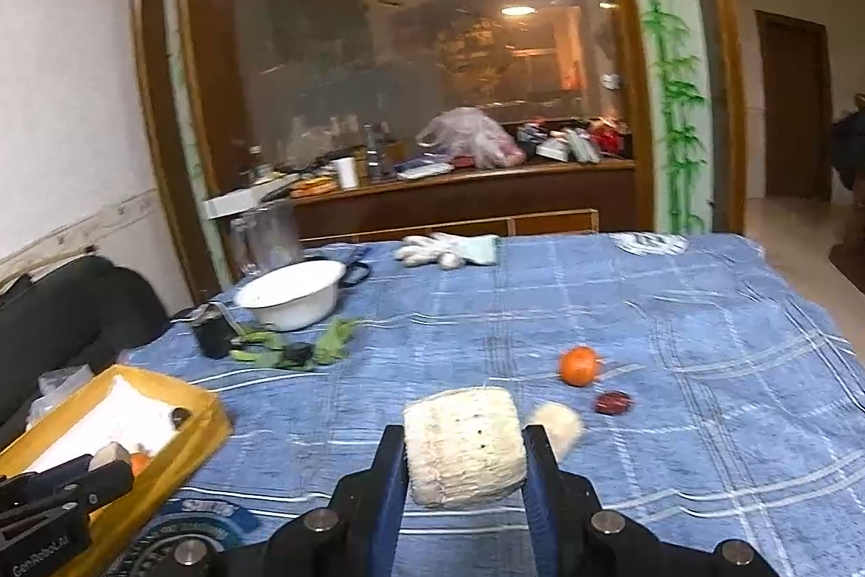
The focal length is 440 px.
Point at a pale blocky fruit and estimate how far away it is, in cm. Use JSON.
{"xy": [464, 456], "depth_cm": 10.6}
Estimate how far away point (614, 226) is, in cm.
99.0
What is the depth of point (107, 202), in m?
1.168
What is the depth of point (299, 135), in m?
1.222
